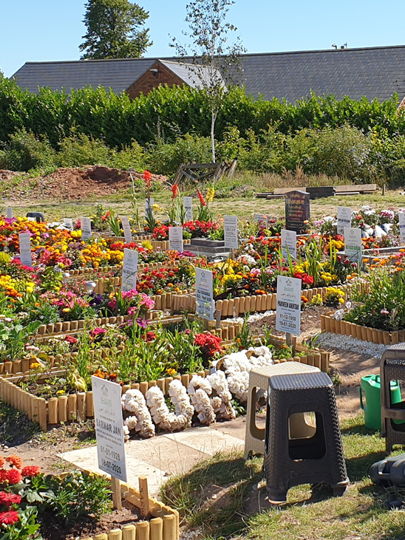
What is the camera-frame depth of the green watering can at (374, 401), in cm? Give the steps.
Edge pixels: (378, 374), (378, 431)
Actual size across the line of sight ≈ 39.4 cm
Apparent size = 431 - 374 = 57 px
Focal length ≈ 850 px
Depth = focal length * actual size / apparent size = 850 * 39.4 / 57 = 587.5 cm
